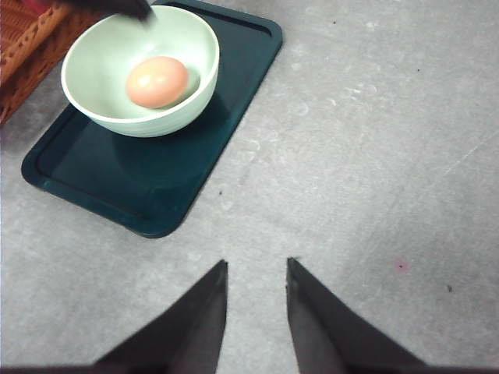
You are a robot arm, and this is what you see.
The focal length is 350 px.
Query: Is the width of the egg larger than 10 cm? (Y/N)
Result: N
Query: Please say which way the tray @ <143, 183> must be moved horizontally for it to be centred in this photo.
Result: right
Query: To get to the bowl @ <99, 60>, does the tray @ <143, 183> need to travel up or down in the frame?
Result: up
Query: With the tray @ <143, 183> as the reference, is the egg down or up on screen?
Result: up
